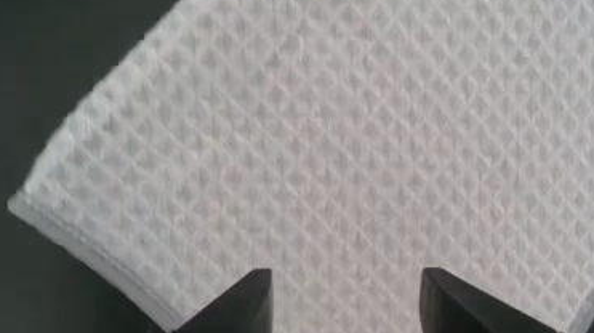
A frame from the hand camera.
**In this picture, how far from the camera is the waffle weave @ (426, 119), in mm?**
174 millimetres

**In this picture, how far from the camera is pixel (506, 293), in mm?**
181 millimetres

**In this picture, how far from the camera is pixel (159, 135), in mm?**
162 millimetres

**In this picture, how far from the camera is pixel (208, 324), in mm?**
76 millimetres

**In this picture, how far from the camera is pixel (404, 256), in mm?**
175 millimetres

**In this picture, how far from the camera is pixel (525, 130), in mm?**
180 millimetres

